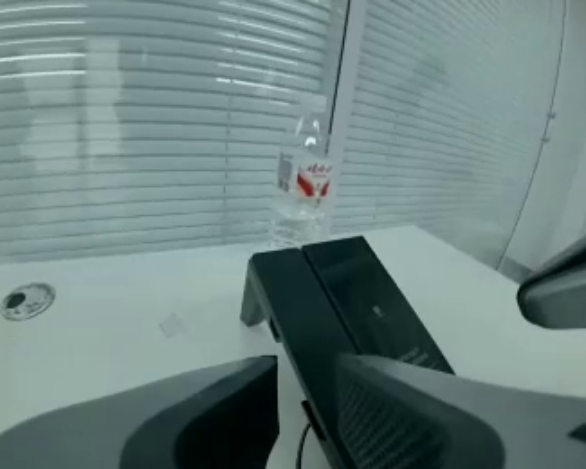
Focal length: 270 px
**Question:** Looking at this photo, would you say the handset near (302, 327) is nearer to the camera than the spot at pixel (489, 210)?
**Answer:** Yep

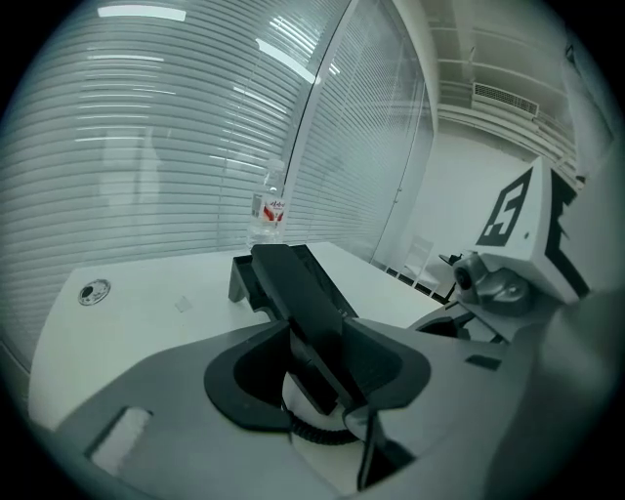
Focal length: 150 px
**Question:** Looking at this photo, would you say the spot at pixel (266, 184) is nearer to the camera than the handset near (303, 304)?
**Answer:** Nope

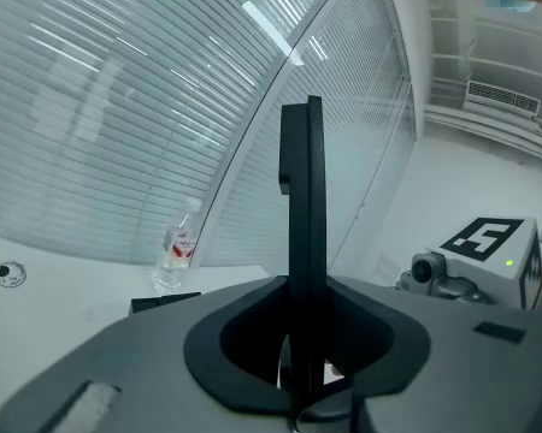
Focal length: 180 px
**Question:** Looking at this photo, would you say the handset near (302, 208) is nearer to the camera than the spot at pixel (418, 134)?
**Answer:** Yep

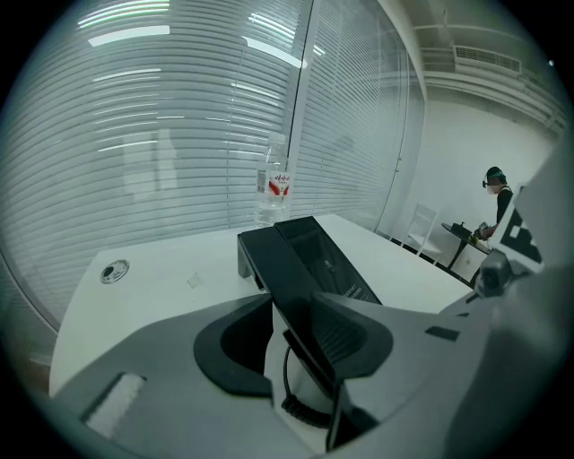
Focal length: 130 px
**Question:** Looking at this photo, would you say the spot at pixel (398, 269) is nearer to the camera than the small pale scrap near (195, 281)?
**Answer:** Nope

